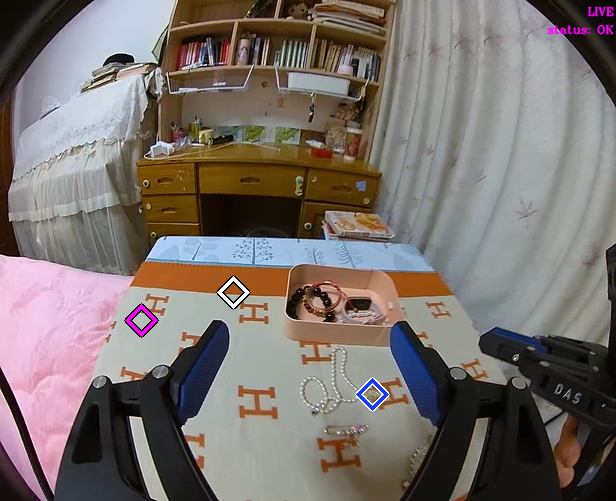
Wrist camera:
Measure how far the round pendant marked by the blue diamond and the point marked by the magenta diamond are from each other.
Looks like 359 millimetres.
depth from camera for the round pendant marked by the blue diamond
Around 266 millimetres.
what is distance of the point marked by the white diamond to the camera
It's 389 millimetres away.
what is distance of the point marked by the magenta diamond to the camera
Roughly 303 millimetres from the viewpoint.
